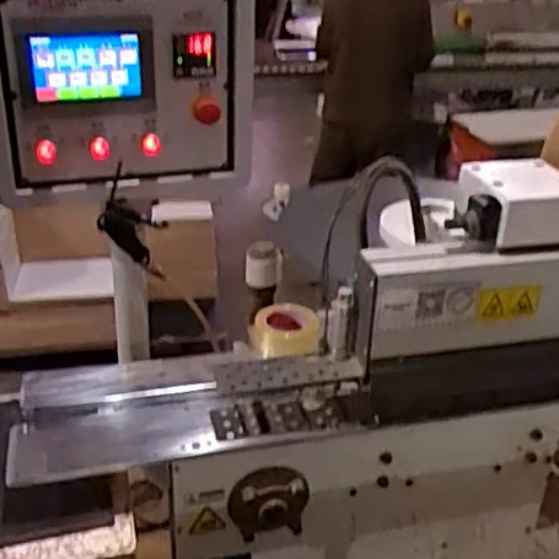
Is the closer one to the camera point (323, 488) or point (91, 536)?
point (91, 536)

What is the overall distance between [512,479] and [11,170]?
100.2 cm

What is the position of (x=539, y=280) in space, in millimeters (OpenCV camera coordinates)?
(409, 2, 1169)

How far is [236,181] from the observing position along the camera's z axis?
1340mm

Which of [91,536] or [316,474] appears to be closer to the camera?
[91,536]

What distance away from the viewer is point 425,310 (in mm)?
1124

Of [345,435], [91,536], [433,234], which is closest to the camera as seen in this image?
[91,536]

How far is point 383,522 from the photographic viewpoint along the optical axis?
128.6 cm

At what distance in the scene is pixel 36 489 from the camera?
1.08 metres

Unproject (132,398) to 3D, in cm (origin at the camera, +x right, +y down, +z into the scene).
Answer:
(-24.3, 19.7, 122.8)

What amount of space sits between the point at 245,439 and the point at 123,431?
0.20 meters

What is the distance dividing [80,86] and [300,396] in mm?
622

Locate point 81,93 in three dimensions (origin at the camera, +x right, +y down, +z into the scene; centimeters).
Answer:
(-32.0, -30.0, 120.2)

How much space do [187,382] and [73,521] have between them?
0.28m

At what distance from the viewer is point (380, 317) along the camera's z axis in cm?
112.0

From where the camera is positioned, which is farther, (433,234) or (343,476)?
(433,234)

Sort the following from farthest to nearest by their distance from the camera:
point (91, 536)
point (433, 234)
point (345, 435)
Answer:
1. point (433, 234)
2. point (345, 435)
3. point (91, 536)

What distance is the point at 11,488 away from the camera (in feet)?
3.50

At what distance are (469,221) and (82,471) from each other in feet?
2.26

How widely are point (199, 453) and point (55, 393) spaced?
27.9 centimetres

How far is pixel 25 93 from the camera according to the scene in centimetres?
116.8

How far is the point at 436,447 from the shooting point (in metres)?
1.23

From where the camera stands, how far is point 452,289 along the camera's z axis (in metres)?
1.11
